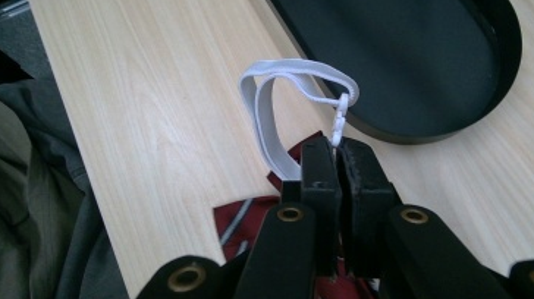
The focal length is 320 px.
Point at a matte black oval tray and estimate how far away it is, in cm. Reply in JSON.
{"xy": [408, 24], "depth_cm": 27.6}
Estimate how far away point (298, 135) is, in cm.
26.3
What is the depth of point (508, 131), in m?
0.251
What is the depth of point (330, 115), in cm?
26.5
